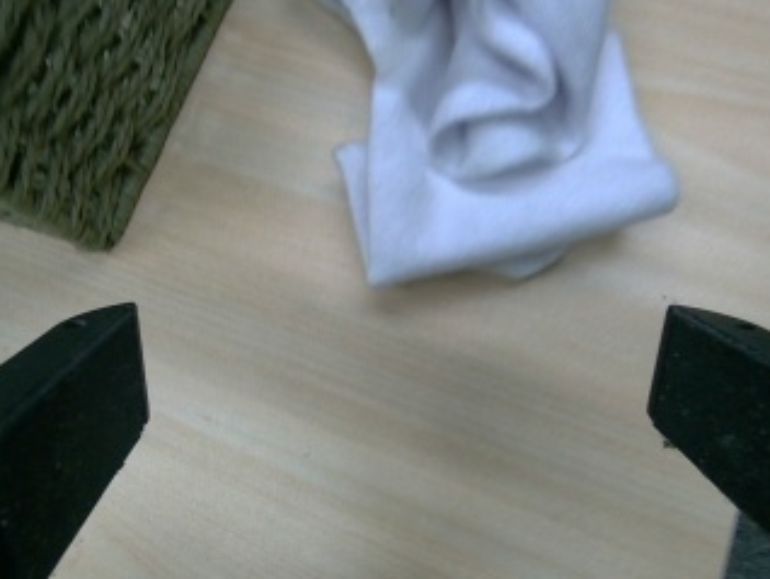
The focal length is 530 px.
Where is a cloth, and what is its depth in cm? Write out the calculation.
Position in the image: (507, 165)
Opposite edges: (343, 146), (637, 115)
Size in the image = √((637 - 343)² + (146 - 115)²) = 296 px
True size ≈ 8.7 cm
Depth = focal length · true size / size in the image = 530 · 8.7 / 296 = 15.6 cm
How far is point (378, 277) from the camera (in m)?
0.149
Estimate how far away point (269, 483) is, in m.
0.154
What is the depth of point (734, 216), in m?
0.153
